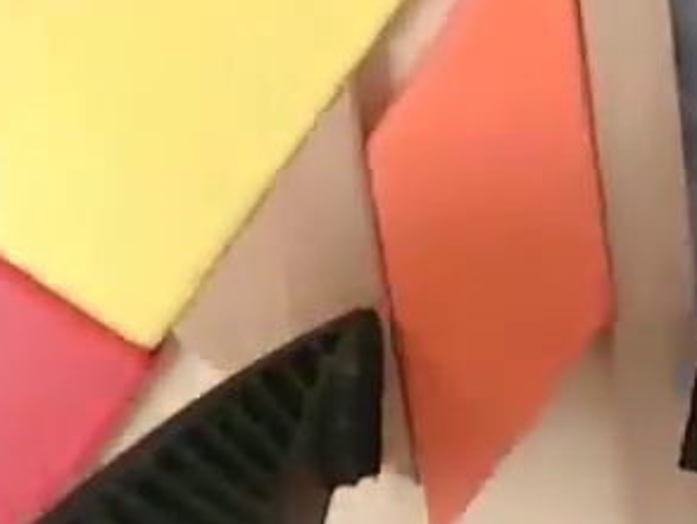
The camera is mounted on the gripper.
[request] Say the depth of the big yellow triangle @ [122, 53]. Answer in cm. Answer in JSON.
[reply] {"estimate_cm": 11.6}
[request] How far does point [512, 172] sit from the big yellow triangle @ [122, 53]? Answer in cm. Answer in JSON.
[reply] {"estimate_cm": 4.4}
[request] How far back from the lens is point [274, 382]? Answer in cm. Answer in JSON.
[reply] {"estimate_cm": 11.2}
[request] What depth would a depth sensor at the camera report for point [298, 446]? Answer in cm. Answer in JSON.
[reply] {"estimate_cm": 10.5}
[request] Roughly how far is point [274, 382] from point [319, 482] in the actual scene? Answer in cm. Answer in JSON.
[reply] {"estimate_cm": 1.1}
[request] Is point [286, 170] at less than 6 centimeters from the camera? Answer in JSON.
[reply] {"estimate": false}
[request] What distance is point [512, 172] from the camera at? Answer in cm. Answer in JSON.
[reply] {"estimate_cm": 11.9}
